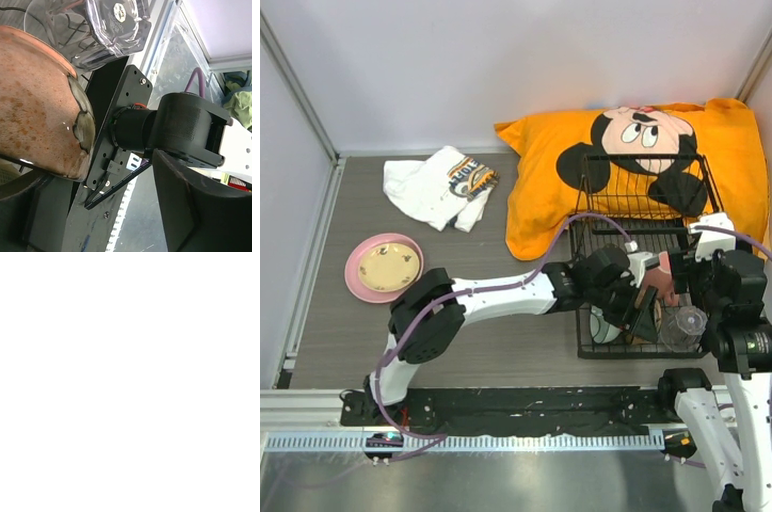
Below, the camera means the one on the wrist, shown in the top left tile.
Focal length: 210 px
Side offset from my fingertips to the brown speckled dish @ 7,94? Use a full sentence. I need to move sideways to line up with the brown speckled dish @ 7,94, and the move is 4.3 centimetres left.
